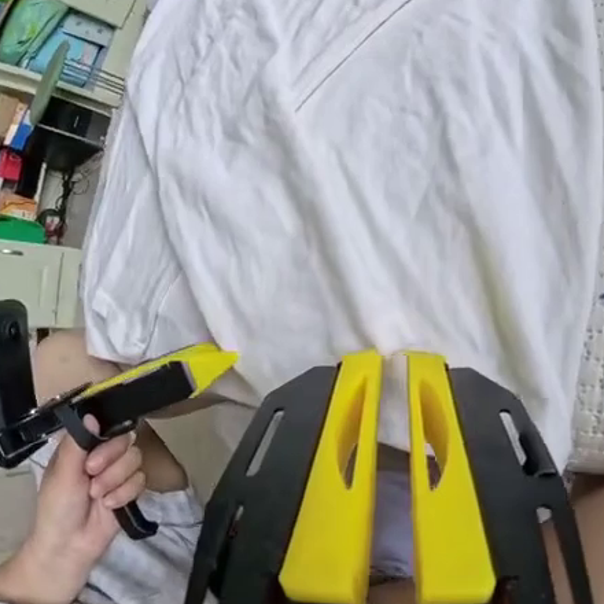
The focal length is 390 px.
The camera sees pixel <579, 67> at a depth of 17 centimetres.
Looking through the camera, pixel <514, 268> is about 19 centimetres away.
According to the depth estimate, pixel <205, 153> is 34 centimetres from the camera.
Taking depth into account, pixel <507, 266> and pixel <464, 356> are 5 centimetres apart.
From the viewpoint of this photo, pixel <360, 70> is 25 centimetres away.
